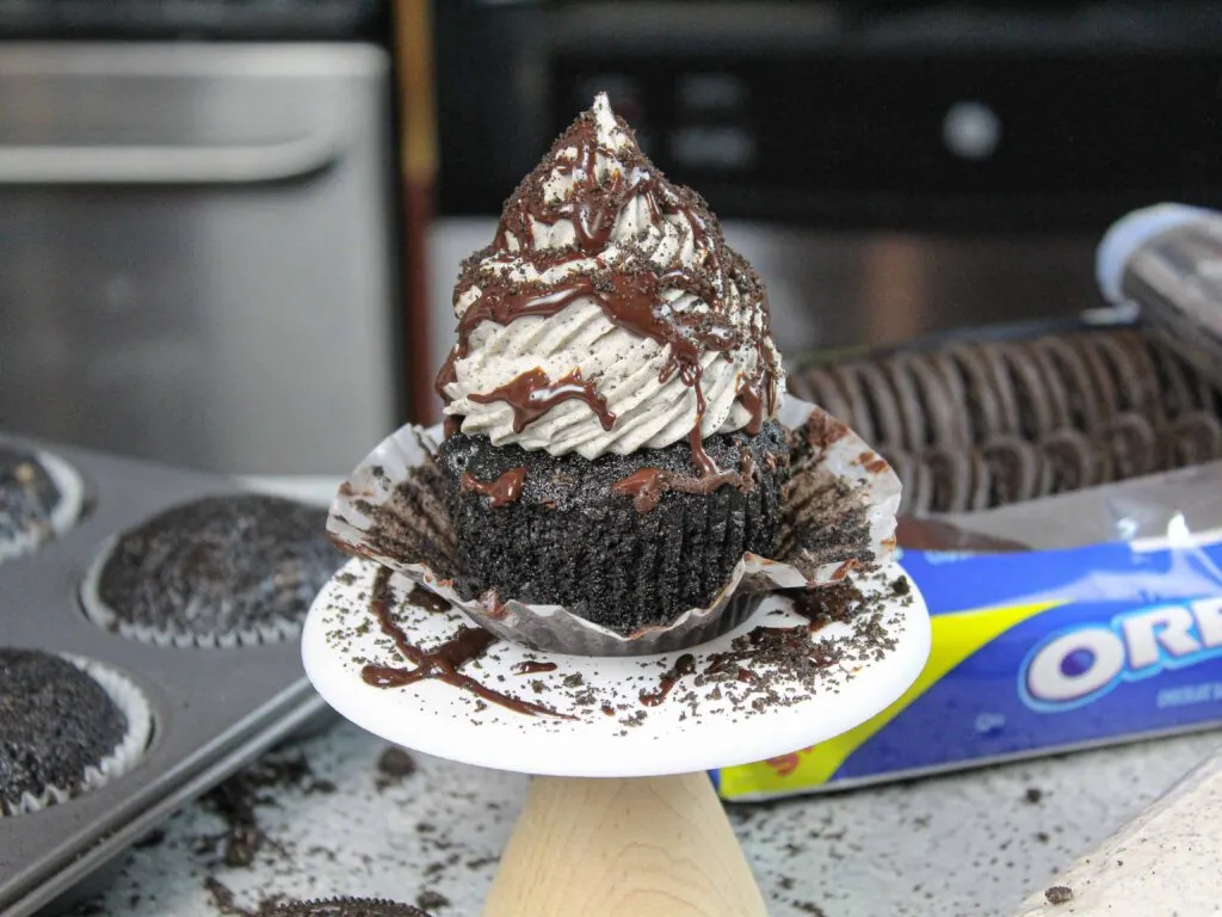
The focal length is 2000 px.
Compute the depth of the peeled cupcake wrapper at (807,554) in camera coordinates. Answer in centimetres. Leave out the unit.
38.7

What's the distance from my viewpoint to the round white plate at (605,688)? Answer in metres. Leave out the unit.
0.360

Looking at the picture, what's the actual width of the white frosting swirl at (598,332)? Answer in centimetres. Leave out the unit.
6.6

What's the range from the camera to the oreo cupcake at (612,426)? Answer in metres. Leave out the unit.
0.362

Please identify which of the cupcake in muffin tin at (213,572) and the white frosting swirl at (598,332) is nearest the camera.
white frosting swirl

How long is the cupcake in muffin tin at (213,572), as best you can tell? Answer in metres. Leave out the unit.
0.063

